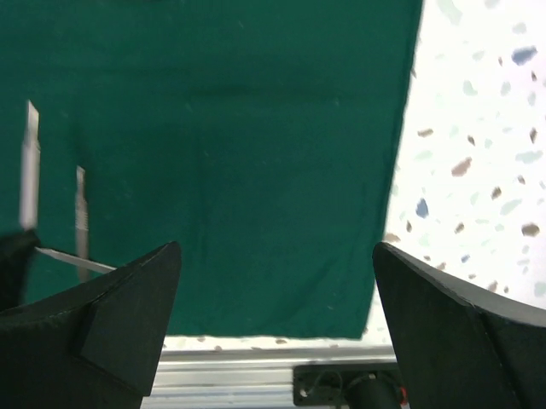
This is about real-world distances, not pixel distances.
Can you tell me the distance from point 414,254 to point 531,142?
0.152 meters

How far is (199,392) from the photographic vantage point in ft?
1.467

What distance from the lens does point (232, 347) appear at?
416 mm

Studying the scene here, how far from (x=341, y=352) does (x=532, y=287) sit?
0.776ft

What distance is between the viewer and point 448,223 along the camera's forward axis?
1.135 ft

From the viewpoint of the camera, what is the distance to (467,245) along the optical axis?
35.8cm

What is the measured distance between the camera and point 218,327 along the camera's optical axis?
0.395 m

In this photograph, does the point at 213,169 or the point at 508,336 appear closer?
the point at 508,336

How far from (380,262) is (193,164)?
219 millimetres

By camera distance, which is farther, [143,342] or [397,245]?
[397,245]

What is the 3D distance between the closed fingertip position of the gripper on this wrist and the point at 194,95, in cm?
19.0

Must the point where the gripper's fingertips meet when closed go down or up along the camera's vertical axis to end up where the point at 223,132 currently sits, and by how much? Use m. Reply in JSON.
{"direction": "up", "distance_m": 0.087}

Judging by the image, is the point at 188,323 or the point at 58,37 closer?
the point at 58,37

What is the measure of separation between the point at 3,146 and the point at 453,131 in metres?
0.407

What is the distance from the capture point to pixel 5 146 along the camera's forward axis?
29.8 centimetres

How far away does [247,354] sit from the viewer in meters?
0.422

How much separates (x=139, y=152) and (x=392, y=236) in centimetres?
26.2

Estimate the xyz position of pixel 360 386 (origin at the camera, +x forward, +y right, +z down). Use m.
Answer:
(0.414, 0.100, 0.220)

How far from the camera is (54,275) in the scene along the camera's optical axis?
359 millimetres

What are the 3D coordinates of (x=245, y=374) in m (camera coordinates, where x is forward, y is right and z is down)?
(0.435, -0.045, 0.215)

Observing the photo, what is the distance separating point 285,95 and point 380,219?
15.4 centimetres

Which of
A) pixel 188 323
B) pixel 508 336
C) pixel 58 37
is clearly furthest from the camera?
pixel 188 323

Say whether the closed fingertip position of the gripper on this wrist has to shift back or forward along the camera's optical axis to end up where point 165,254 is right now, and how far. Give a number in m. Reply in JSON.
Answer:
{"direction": "back", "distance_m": 0.019}

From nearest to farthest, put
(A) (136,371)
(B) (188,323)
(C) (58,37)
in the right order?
(A) (136,371) < (C) (58,37) < (B) (188,323)

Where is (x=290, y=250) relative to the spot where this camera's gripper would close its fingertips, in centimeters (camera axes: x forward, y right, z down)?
(20.2, 1.3, 2.5)

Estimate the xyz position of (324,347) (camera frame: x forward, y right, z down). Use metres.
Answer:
(0.420, 0.056, 0.173)

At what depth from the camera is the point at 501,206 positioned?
0.338 metres
